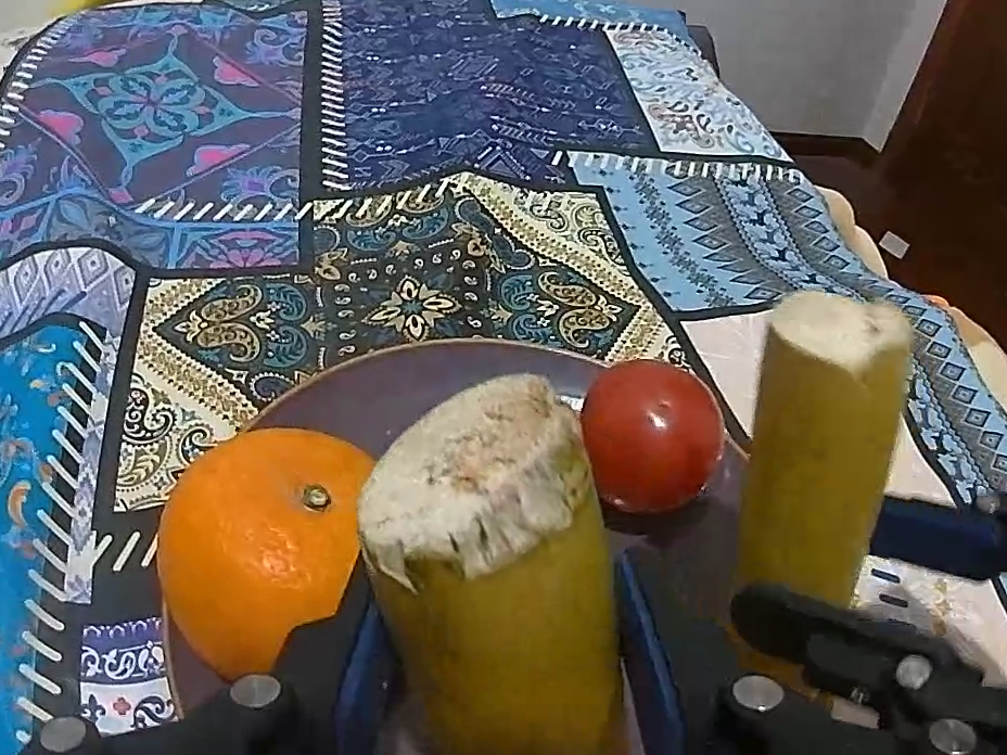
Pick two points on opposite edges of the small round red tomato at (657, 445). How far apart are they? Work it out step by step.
Actual size ≈ 5.0 cm
Endpoints: (636, 360), (674, 514)
Apparent size = sqrt((674 - 636)^2 + (514 - 360)^2) = 159 px
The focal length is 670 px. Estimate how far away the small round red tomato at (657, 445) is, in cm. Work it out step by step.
Depth = focal length * actual size / apparent size = 670 * 5.0 / 159 = 21.1 cm
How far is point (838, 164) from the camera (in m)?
1.896
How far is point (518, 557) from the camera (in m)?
0.081
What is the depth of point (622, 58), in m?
0.433
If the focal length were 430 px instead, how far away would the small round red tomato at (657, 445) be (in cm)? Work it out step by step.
Depth = focal length * actual size / apparent size = 430 * 5.0 / 159 = 13.5 cm
